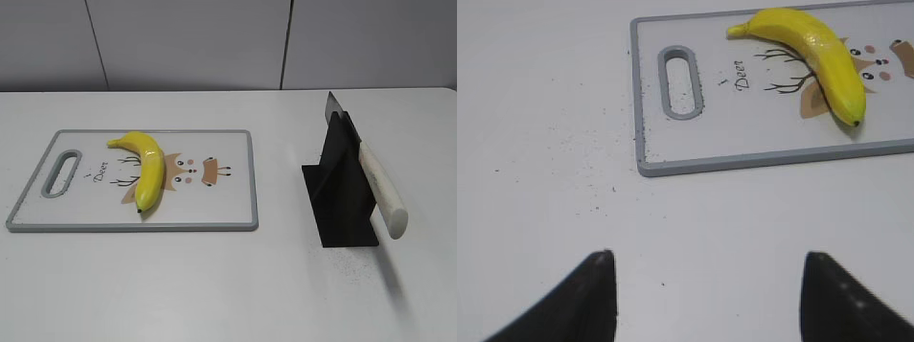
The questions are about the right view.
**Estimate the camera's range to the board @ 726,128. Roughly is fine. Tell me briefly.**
The range from the camera to the board @ 726,128 is 43 centimeters.

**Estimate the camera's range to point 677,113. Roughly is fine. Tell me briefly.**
The range from the camera to point 677,113 is 45 centimeters.

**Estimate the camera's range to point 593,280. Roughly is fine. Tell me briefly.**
The range from the camera to point 593,280 is 10 centimeters.

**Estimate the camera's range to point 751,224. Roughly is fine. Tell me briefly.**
The range from the camera to point 751,224 is 38 centimeters.

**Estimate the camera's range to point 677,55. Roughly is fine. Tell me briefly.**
The range from the camera to point 677,55 is 50 centimeters.

